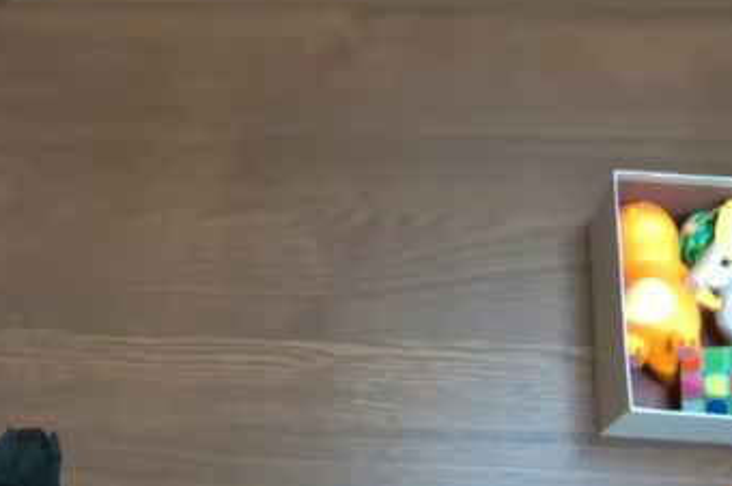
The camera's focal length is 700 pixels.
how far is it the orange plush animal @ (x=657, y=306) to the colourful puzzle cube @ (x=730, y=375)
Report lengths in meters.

The distance separating the orange plush animal @ (x=657, y=306) and the colourful puzzle cube @ (x=730, y=375) is roughly 0.070 m.

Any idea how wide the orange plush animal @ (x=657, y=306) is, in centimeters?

The real width of the orange plush animal @ (x=657, y=306) is roughly 5.0 cm.

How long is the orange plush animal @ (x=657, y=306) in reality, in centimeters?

The actual length of the orange plush animal @ (x=657, y=306) is close to 13.9 cm.

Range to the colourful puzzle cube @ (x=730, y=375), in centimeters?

Measured from the camera, the colourful puzzle cube @ (x=730, y=375) is 50.6 cm away.

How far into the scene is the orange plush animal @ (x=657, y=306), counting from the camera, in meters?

The distance between the lens and the orange plush animal @ (x=657, y=306) is 0.529 m.

